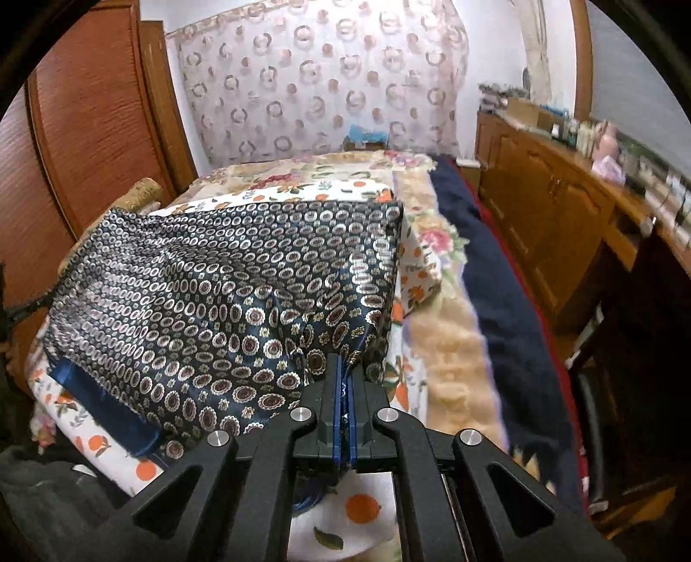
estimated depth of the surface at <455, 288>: 57.7 cm
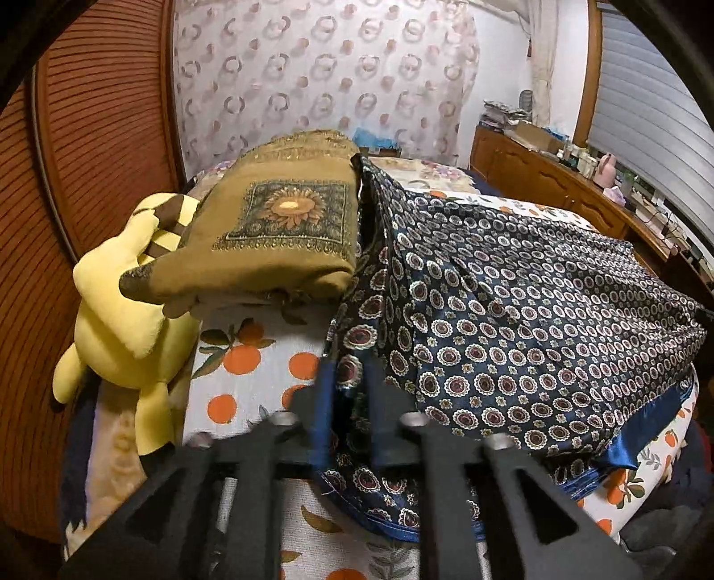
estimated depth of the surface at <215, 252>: 16.4 cm
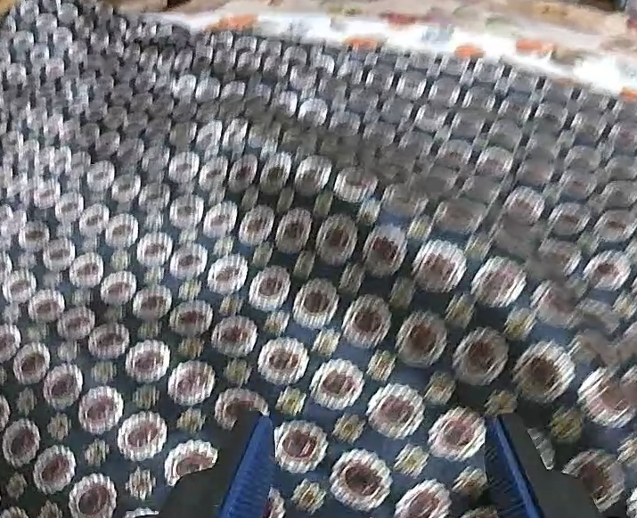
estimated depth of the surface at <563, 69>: 31.4 cm
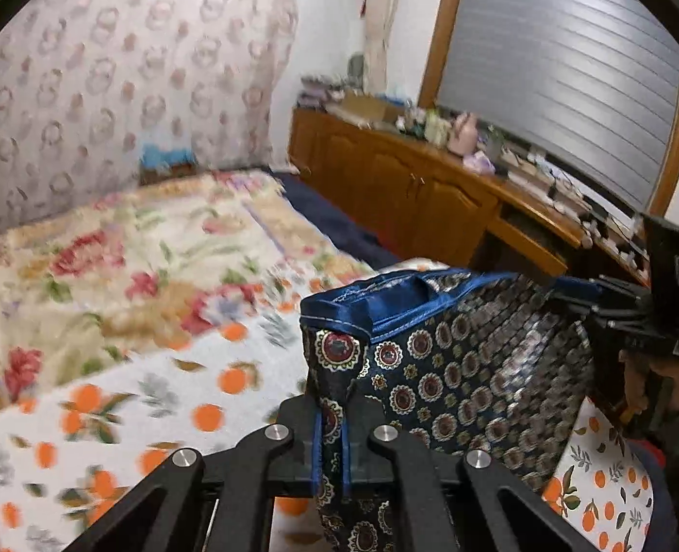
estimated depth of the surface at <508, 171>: 126.2 cm
